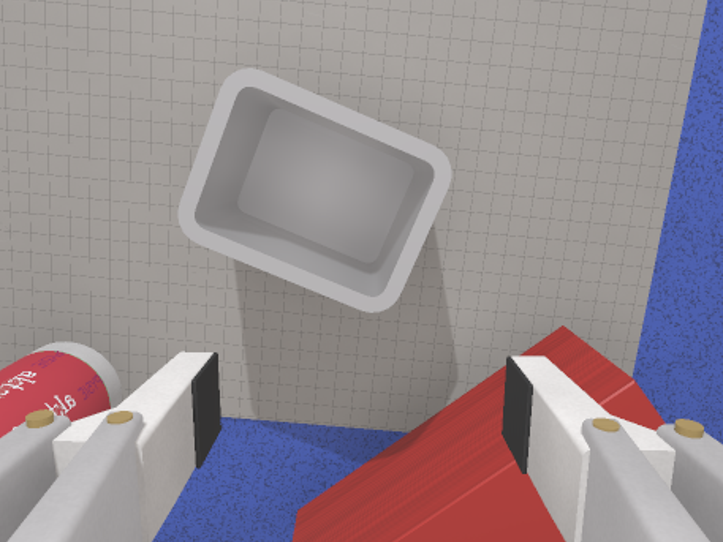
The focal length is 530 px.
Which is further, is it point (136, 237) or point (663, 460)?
point (136, 237)

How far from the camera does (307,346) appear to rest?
303mm

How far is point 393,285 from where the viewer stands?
0.215 meters

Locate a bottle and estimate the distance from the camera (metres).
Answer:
(27, 389), 0.244 metres

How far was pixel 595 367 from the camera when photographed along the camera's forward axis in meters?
0.249

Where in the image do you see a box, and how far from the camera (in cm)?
[458, 487], 24.1 cm

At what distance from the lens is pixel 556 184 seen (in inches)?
11.30

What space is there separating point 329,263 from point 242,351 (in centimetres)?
9.1

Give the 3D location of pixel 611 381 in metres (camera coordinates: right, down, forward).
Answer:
(0.109, 0.048, 0.233)

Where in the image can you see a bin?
(312, 191)

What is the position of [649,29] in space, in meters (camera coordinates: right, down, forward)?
(0.146, -0.123, 0.272)

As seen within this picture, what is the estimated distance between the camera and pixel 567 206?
28.9 centimetres

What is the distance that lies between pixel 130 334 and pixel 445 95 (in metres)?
0.218

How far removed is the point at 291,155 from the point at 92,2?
0.412 feet

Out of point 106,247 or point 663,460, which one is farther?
point 106,247

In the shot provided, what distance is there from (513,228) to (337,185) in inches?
3.88

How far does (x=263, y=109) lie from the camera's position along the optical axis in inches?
10.04

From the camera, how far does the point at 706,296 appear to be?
0.302 meters

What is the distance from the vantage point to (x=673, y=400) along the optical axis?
31.4 cm
